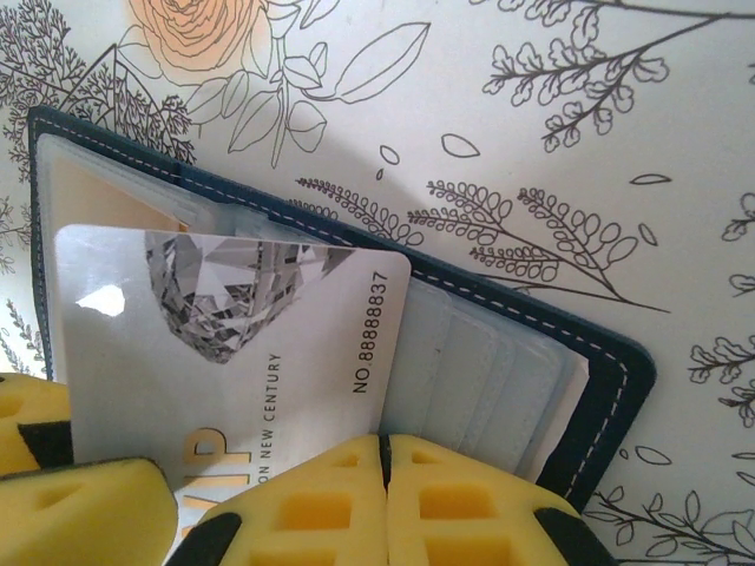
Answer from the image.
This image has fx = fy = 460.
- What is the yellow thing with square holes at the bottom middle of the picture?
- The robot gripper's fingers
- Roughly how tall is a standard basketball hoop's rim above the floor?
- About 3 metres (10 feet)
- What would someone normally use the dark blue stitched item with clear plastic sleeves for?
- It is normally used for keeping cards together and protected.
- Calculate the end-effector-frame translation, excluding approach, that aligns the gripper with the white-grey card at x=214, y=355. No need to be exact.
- left: 3 cm and up: 3 cm
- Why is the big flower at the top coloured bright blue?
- The big flower at the top is actually orange, not blue.
